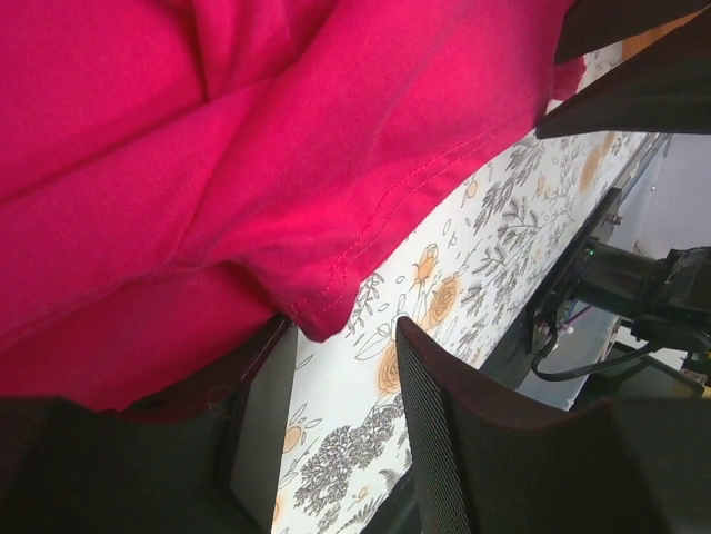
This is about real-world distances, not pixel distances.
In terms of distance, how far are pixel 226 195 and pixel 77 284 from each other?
3.4 centimetres

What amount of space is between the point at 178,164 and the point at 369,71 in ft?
0.168

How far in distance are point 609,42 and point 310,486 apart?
0.818 ft

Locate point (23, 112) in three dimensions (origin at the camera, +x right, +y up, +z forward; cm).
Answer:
(-6.0, 2.9, 8.0)

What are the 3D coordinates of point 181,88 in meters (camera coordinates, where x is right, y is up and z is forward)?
(-0.038, 0.042, 0.099)

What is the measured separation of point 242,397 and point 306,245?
55mm

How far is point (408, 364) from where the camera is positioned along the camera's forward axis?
11.0 cm

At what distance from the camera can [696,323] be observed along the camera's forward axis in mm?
351

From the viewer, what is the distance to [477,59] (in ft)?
0.485

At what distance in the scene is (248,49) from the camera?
0.321 ft

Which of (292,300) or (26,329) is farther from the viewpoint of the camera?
(292,300)

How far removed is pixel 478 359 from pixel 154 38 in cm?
30.2

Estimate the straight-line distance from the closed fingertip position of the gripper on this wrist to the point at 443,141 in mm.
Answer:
76

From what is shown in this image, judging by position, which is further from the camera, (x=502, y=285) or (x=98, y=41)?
(x=502, y=285)

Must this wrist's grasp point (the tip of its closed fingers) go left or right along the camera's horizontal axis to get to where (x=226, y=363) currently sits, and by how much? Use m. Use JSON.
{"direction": "left", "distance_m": 0.026}

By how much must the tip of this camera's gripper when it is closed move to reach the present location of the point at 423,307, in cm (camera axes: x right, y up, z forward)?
(4.3, -0.2, 8.5)

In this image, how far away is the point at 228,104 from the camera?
97 mm

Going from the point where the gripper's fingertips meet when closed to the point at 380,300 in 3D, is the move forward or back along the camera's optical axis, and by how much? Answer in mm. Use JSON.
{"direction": "forward", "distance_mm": 51}

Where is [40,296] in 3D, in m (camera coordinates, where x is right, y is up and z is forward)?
(-0.057, -0.005, 0.080)

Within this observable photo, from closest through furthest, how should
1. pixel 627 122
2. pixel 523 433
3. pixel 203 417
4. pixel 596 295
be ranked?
pixel 523 433 → pixel 203 417 → pixel 627 122 → pixel 596 295

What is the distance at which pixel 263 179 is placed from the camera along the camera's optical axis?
9.7 cm

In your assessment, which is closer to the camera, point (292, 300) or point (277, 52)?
point (277, 52)

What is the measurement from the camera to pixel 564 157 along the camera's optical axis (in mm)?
316

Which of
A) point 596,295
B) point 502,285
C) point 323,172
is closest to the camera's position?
point 323,172

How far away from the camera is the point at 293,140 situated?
3.88 inches

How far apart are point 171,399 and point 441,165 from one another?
0.130 metres

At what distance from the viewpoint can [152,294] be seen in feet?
0.363
